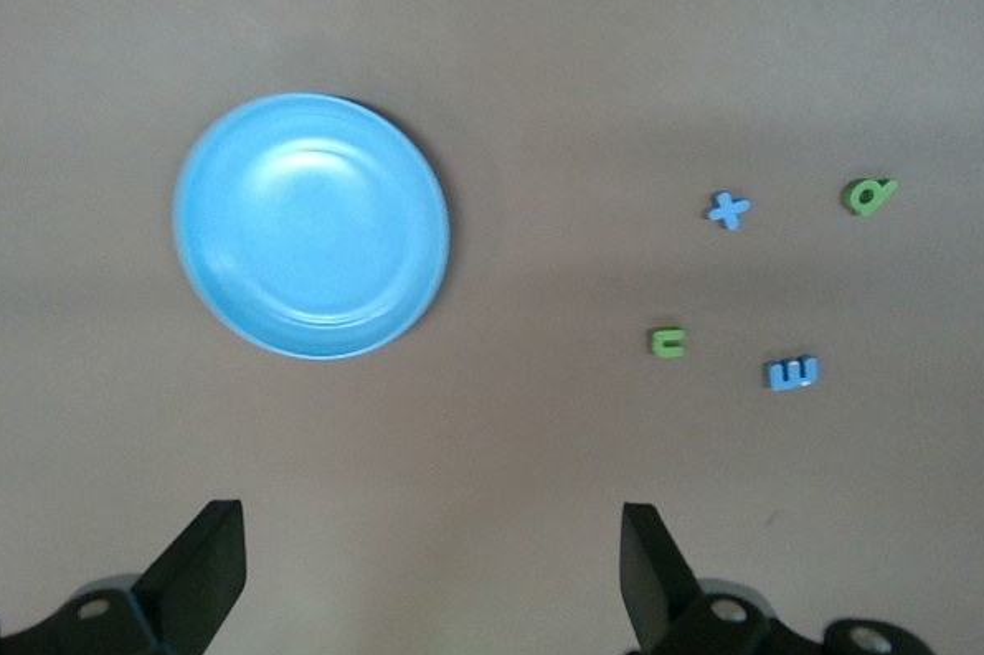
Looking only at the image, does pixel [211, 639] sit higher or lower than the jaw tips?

Lower

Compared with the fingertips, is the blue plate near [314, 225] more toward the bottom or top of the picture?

Top

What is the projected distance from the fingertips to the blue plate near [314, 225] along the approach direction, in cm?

33.5

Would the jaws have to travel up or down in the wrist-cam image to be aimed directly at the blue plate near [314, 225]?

up

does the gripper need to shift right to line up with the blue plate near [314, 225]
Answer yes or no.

No

